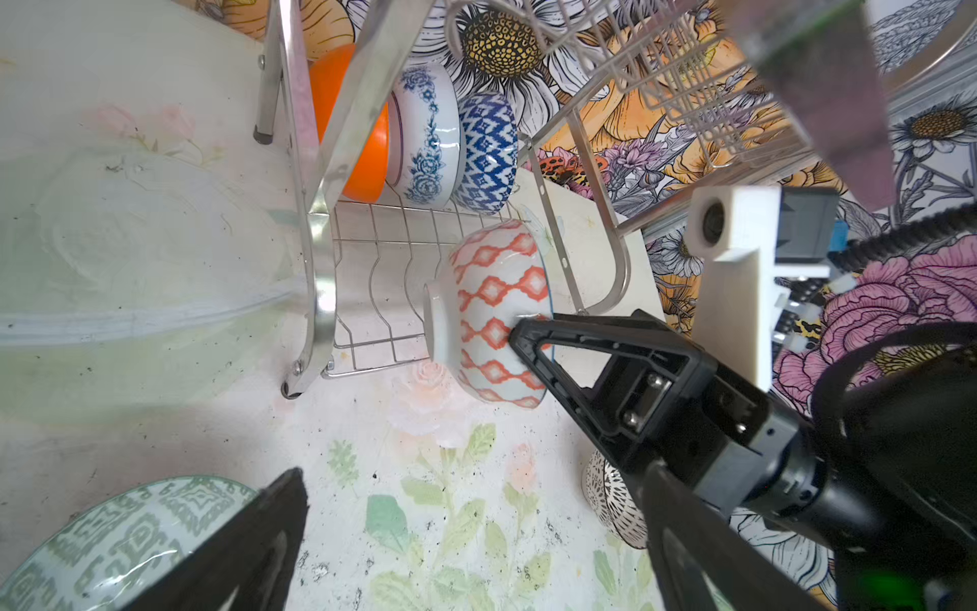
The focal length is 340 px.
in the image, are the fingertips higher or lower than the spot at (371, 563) higher
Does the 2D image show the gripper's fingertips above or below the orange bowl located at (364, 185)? below
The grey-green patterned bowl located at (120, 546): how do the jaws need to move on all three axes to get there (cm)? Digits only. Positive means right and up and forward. [-19.9, -11.7, 5.4]
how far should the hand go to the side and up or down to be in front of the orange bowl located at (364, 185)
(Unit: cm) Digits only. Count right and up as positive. [-8.3, 3.9]
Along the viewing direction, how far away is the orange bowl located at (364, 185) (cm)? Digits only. 26.4
